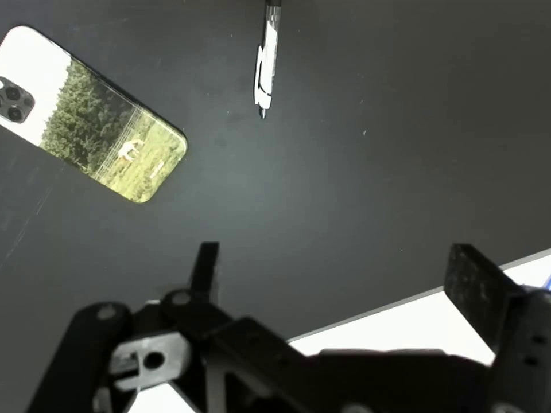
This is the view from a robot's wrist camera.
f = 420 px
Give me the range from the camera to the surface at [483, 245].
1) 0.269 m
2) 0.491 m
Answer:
2
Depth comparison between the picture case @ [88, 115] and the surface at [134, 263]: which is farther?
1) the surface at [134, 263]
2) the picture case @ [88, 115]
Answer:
1
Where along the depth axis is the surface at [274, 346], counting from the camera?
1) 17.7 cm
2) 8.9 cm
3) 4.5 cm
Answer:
2
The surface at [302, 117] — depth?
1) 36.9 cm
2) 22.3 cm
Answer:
1
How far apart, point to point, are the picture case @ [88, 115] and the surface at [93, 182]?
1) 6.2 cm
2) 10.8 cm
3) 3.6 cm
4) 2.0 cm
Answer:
1
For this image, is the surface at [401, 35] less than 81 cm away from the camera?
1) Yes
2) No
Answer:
1
